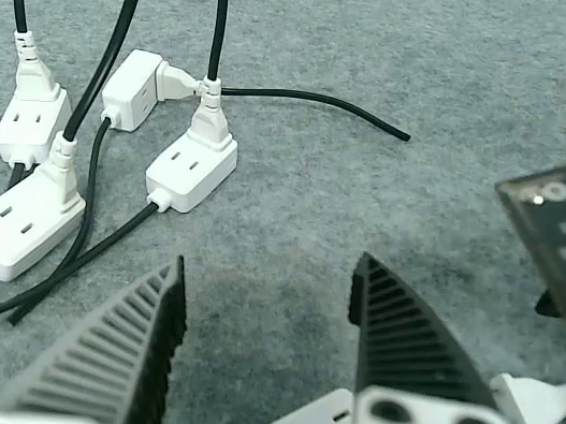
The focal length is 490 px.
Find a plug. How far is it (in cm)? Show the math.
Location: (8, 237)
Edge pixels: (6, 192), (57, 244)
Size in the image = sqrt((57 - 6)^2 + (244 - 192)^2) = 73 px
Actual size: about 2.9 cm
Depth = focal length * actual size / size in the image = 490 * 2.9 / 73 = 19.5 cm
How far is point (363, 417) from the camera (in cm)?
7.1
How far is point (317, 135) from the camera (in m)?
0.245
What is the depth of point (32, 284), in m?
0.184
